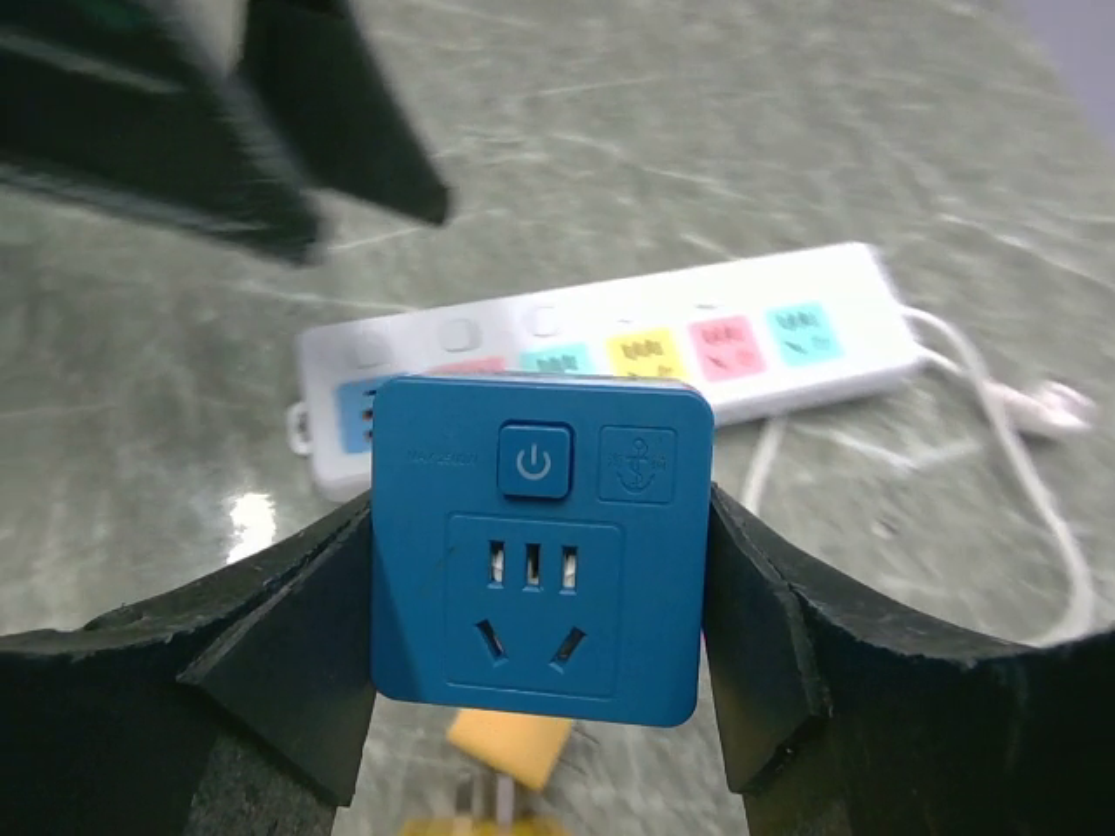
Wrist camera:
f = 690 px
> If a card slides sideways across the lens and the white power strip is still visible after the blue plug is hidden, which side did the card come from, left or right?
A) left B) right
A
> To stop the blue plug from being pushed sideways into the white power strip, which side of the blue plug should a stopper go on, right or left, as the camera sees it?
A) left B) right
B
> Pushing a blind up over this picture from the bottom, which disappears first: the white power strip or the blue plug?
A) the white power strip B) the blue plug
B
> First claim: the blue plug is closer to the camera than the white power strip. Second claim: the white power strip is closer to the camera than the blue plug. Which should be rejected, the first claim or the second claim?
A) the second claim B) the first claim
A
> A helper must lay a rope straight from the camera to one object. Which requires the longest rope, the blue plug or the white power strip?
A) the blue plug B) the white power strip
B
